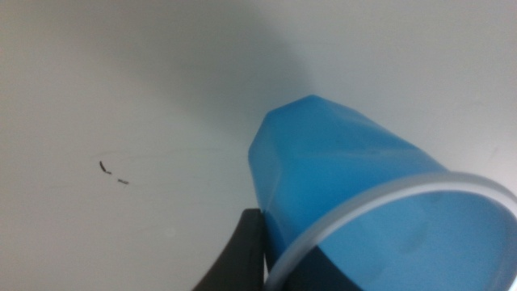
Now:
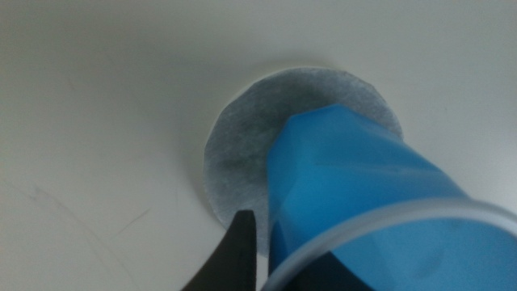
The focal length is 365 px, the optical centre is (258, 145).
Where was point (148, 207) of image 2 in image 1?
out of view
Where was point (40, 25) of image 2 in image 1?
out of view
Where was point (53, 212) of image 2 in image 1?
out of view
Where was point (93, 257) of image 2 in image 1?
out of view
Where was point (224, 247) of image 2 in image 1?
on the gripper
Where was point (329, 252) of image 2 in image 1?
on the gripper
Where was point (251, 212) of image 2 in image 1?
on the gripper
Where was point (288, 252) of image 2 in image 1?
on the gripper
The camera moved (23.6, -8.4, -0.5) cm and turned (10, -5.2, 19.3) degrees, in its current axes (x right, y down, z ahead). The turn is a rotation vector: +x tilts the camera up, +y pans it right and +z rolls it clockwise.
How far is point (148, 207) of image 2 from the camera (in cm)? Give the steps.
Same point in image 1: out of view, so can't triangulate
Depth by eye ≈ 16.3 cm
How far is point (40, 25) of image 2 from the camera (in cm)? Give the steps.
Same point in image 1: out of view, so can't triangulate
Depth by eye ≈ 14.0 cm
